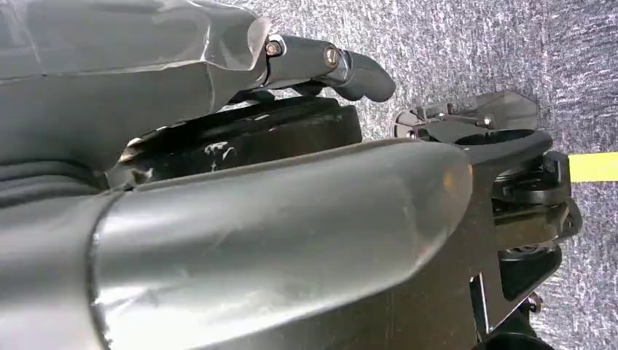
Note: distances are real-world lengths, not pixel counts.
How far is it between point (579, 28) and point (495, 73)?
0.12m

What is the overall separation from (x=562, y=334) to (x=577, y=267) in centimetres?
16.0

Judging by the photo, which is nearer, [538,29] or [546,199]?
[546,199]

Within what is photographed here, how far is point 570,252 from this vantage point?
57.5 centimetres

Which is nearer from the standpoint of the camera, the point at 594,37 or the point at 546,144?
the point at 546,144

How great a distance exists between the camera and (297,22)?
2.458 ft

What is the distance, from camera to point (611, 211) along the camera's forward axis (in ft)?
1.71

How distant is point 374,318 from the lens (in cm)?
12.6

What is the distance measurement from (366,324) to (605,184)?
1.996 feet

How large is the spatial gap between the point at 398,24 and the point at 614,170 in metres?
0.44

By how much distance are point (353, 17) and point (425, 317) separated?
2.192 ft

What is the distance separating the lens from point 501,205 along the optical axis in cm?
18.4

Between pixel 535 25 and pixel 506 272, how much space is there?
504 millimetres

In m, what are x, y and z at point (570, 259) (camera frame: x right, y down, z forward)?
(0.485, 0.152, 0.580)

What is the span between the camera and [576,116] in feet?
1.65

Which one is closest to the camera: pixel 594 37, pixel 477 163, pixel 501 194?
pixel 477 163

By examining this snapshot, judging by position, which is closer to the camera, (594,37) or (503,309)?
(503,309)

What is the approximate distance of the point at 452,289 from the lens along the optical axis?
0.15 m

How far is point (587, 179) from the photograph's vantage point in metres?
0.52

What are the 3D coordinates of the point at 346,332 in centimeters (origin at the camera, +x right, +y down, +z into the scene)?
(1.5, 5.9, 11.9)

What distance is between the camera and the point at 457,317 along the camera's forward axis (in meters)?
0.15

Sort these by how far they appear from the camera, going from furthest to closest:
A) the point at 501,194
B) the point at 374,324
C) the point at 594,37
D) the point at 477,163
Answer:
the point at 594,37, the point at 501,194, the point at 477,163, the point at 374,324

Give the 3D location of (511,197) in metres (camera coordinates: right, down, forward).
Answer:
(0.122, 0.013, 0.188)
